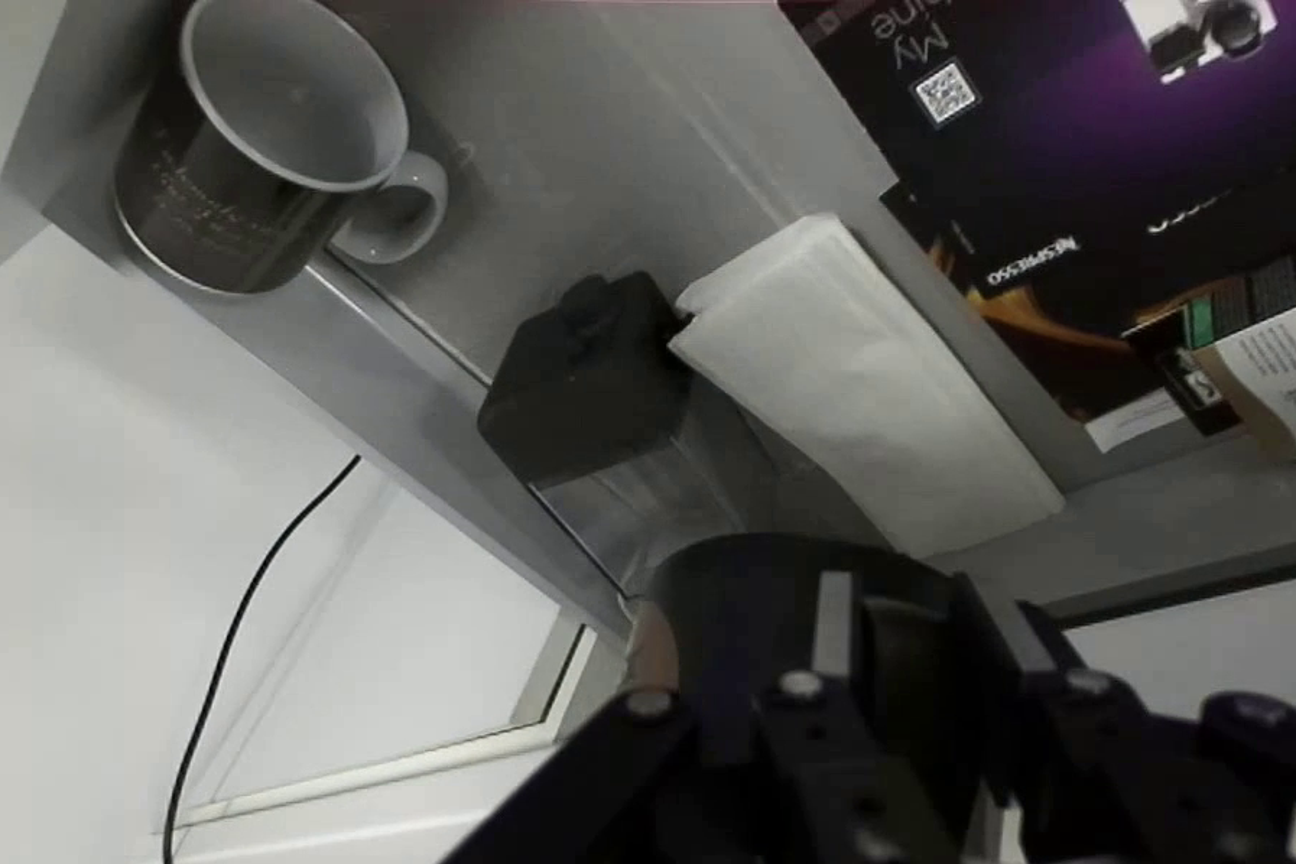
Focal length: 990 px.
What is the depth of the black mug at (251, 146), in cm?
39.4
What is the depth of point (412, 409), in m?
0.545
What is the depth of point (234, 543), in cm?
106.5
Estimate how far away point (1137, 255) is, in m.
0.387
